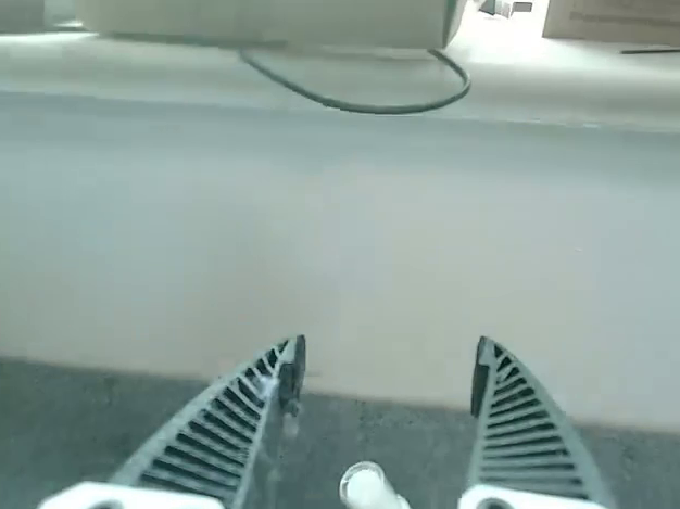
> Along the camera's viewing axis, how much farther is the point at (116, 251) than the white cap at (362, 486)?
The gap is 16.9 cm.
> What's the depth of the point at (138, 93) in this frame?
26.3 cm.
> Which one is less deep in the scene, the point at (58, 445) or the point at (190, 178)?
The closer one is the point at (190, 178).
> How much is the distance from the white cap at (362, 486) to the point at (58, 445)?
Looks like 28.2 cm.
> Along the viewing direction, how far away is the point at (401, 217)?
It's 30.4 cm away.
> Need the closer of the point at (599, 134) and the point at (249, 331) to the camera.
Pretty sure it's the point at (599, 134).
